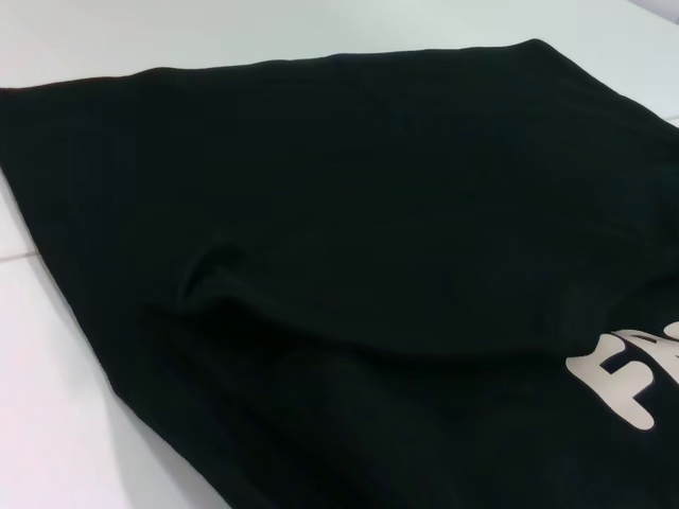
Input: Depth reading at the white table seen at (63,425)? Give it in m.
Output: About 0.235m from the camera.
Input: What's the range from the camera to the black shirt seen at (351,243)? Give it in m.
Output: It's about 0.345m away.
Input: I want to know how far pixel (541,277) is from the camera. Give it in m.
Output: Roughly 0.352m from the viewpoint.
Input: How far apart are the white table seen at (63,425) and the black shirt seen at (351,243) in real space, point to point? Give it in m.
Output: Just about 0.168m.
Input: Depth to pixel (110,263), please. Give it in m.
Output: Its depth is about 0.292m.
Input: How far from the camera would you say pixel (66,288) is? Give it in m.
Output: The camera is 0.283m from pixel (66,288).
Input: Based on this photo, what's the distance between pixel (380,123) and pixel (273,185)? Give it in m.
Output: Roughly 0.117m.
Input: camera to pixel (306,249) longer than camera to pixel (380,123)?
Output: no
